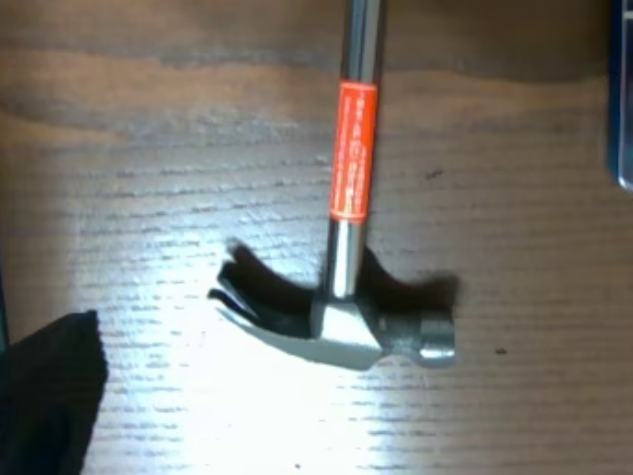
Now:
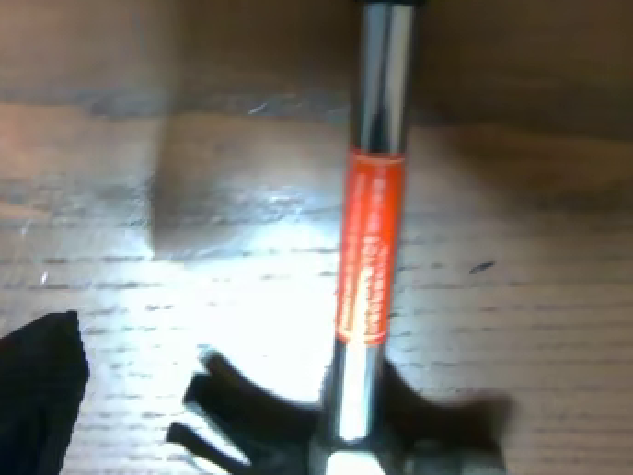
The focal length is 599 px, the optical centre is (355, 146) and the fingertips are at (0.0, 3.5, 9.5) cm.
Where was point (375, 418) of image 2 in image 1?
[358, 282]
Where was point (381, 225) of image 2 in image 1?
[362, 133]
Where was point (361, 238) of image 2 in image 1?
[348, 142]
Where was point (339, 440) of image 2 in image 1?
[333, 296]
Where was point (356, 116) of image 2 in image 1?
[344, 60]
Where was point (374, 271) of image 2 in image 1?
[357, 166]
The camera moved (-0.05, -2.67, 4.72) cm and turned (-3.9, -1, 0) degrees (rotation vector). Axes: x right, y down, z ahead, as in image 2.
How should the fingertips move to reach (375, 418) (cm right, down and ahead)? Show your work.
Same point in image 1: (358, 282)
Lens distortion: small
Without the rotation = (358, 282) rotated by (3.9, 1, 0) degrees = (368, 240)
Shift in y = 240 − 418 = -178 px
Pixels from centre = 240 − 146 = 94 px
Depth = (focal length × move down − pixels from centre × move ahead) / shift = (599 × (-2.67) − 94 × 4.72) / (-178) = (-1599.33 − 443.68) / (-178) = -2043.01 / (-178) = 11.5 cm
Right of the camera = (x − centre x) × depth / focal length = (375 − 355) × 11.5 / 599 = 0.4 cm
Down from the camera = (y − centre y) × depth / focal length = (418 − 146) × 11.5 / 599 = 5.2 cm
From the fingertips = (right, down, depth) − fingertips = (0.4, 5.2, 11.5) − (0.0, 3.5, 9.5) = (0.4, 1.7, 2.0) cm
Is that point where the fingertips would close? no
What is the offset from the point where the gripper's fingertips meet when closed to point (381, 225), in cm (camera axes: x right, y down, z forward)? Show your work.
Same point in image 1: (362, 133)
Lens distortion: small
Without the rotation = (362, 133) rotated by (3.9, 1, 0) degrees = (373, 92)
Shift in y = 92 − 225 = -133 px
Pixels from centre = 92 − 146 = -54 px
Depth = (focal length × move down − pixels from centre × move ahead) / shift = (599 × (-2.67) − (-54) × 4.72) / (-133) = (-1599.33 − (-254.88)) / (-133) = -1344.45 / (-133) = 10.1 cm
Right of the camera = (x − centre x) × depth / focal length = (381 − 355) × 10.1 / 599 = 0.4 cm
Down from the camera = (y − centre y) × depth / focal length = (225 − 146) × 10.1 / 599 = 1.3 cm
From the fingertips = (right, down, depth) − fingertips = (0.4, 1.3, 10.1) − (0.0, 3.5, 9.5) = (0.4, -2.2, 0.6) cm
Is that point where the fingertips would close? maybe
